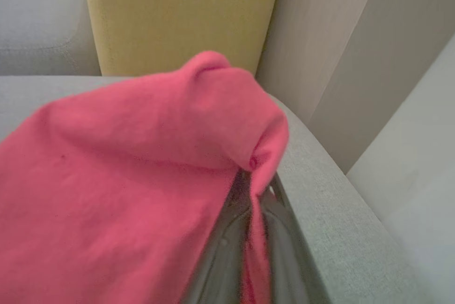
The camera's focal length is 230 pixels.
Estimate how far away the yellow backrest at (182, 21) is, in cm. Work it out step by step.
Actual span ~ 30.5 cm
Edge pixels: (91, 21), (270, 21)
Apparent span = 270 - 91 = 179 px
Depth = focal length * actual span / apparent span = 230 * 30.5 / 179 = 39.2 cm
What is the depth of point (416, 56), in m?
0.40
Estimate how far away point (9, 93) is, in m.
0.23
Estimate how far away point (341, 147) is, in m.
0.52
